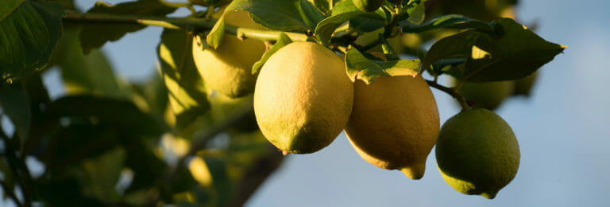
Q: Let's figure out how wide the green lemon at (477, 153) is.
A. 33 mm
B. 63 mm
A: B
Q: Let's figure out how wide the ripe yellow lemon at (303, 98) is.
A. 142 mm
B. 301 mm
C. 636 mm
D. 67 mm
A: D
